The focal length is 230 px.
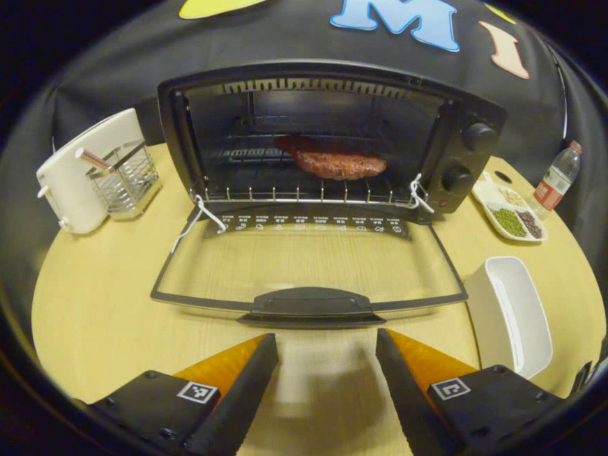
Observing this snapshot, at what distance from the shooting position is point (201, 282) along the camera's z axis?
201 mm

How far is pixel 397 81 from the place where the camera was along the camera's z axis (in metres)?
0.13

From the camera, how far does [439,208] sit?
0.24 m

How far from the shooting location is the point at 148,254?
0.771 feet

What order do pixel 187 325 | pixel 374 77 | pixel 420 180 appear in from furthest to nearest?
pixel 420 180 → pixel 187 325 → pixel 374 77

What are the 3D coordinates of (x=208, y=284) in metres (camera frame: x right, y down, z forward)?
(-0.095, 0.062, 0.199)

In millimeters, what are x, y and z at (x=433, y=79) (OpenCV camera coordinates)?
(106, -147, 125)

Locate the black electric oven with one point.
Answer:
[332,143]

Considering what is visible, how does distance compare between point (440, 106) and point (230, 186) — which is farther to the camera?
point (230, 186)

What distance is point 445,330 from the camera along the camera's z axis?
16.3cm

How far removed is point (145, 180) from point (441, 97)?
0.42m

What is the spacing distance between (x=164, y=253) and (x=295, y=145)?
0.726ft

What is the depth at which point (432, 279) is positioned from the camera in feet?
0.64

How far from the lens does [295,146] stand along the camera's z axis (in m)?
0.25

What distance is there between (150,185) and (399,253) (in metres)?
0.39

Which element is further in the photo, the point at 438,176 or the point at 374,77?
the point at 438,176

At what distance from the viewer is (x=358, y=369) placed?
145 millimetres

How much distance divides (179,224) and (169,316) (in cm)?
14.5
